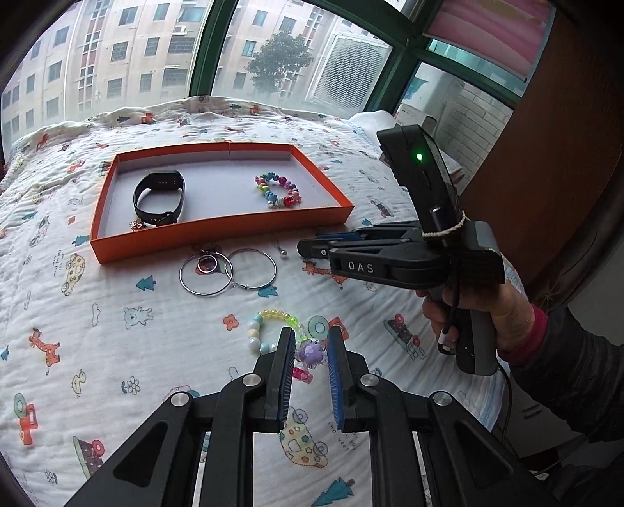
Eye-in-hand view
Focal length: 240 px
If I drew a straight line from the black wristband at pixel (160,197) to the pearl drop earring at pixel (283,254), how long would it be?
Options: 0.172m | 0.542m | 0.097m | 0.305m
0.172m

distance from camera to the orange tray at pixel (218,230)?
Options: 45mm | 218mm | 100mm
218mm

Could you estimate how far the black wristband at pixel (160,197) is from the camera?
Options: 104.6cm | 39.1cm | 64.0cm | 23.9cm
23.9cm

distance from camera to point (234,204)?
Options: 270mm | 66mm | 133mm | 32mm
270mm

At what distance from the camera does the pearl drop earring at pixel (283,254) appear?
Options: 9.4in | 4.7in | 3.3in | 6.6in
9.4in

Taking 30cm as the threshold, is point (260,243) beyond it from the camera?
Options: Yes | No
No

